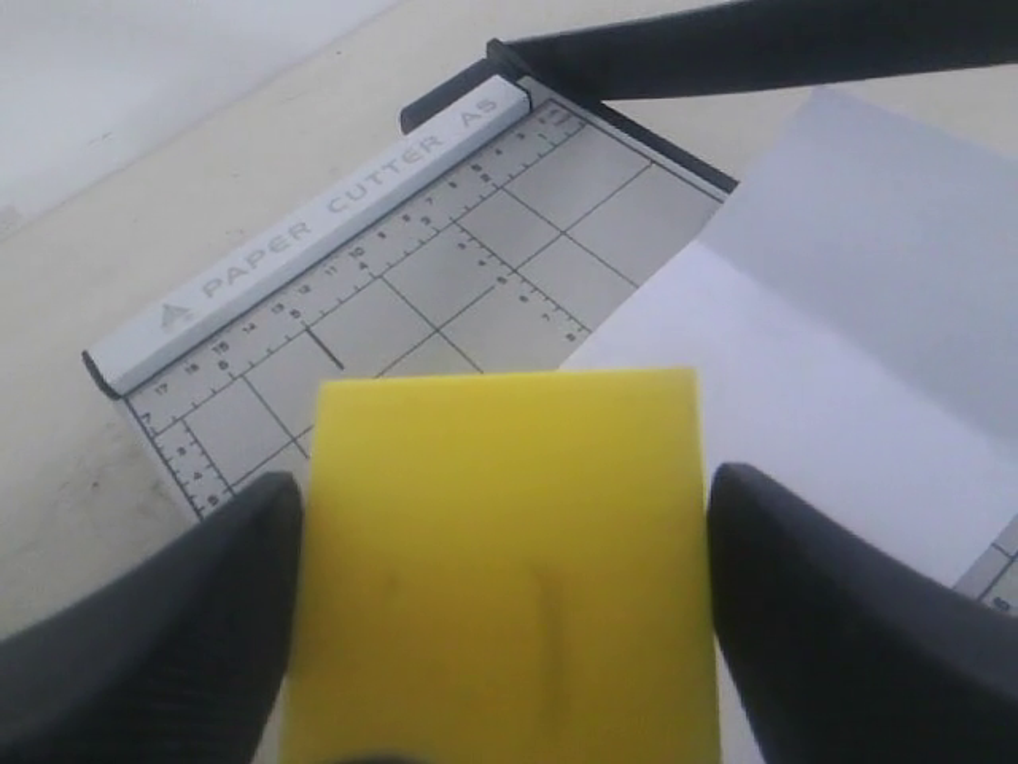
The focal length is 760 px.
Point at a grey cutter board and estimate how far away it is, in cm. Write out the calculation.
Location: (497, 269)
Edges: (181, 506), (641, 143)
Size in the image = √((641 − 181)² + (506 − 143)²) = 586 px
Real size ≈ 17.7 cm
Depth = focal length × real size / size in the image = 760 × 17.7 / 586 = 23.0 cm
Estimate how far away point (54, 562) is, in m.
0.243
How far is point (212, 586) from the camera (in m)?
0.089
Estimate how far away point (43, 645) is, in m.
0.075
